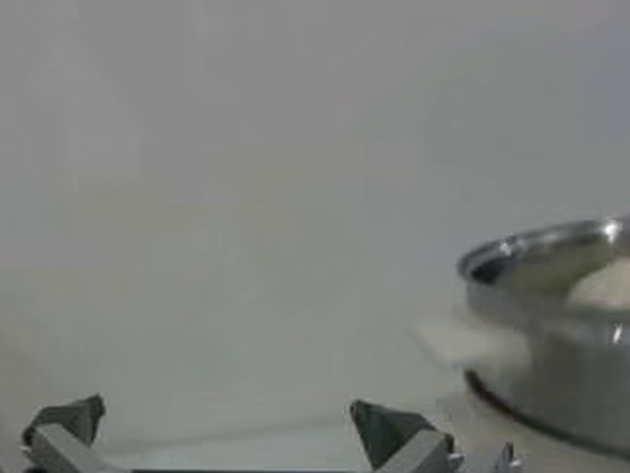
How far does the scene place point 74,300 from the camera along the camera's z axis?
2.214 feet

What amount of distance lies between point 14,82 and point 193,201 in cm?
22.8

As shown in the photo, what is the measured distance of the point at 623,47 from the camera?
709 mm

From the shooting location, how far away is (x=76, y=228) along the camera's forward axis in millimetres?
665

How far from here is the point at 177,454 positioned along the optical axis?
680 millimetres

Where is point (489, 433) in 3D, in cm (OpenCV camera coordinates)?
(10.0, 11.5, 39.3)

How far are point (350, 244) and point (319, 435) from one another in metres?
0.208

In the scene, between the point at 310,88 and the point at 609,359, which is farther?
the point at 310,88

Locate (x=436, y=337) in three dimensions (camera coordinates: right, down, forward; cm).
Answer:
(6.7, 5.8, 38.1)

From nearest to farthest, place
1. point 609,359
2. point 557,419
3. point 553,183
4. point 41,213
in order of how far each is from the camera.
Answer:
point 609,359 < point 557,419 < point 41,213 < point 553,183

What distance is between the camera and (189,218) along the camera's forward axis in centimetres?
67.7

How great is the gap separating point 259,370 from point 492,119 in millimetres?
361

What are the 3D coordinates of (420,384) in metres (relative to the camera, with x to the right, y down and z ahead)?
(0.113, 0.163, 0.728)

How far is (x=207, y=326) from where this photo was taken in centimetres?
69.4

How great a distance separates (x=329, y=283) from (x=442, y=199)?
147 mm

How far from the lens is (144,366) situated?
2.269 ft

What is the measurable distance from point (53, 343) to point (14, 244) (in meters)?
0.119

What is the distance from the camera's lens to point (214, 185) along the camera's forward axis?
26.60 inches

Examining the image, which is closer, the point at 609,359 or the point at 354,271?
the point at 609,359

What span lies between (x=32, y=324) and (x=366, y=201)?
392 millimetres

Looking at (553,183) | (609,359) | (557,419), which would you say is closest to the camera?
(609,359)

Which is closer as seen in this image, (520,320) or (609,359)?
(609,359)

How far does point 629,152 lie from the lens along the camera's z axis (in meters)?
0.723
